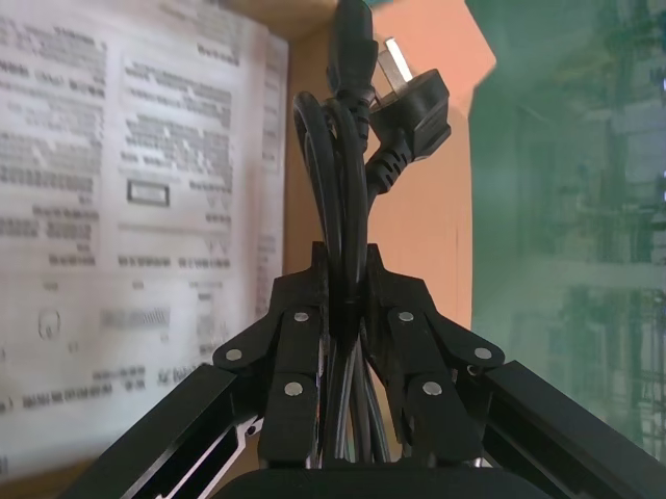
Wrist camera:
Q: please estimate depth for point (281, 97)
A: Somewhere near 26.6 cm.
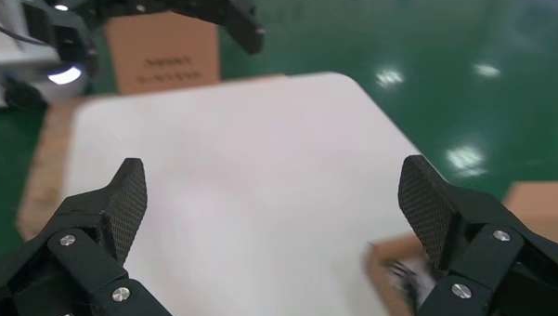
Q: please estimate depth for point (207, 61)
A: Somewhere near 150.2 cm.
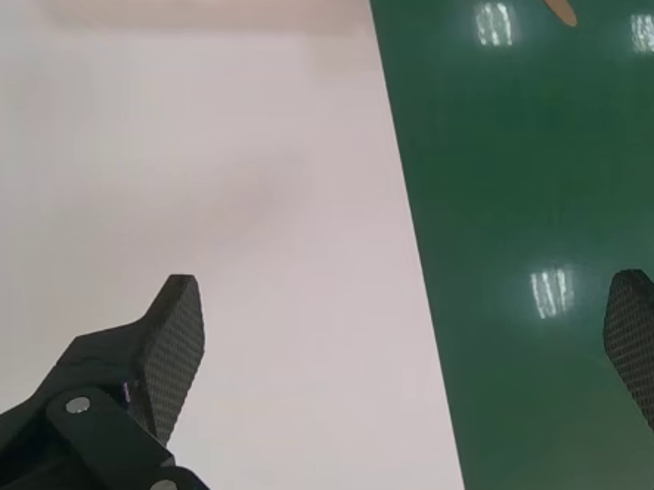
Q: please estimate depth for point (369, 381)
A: Somewhere near 38.4 cm.
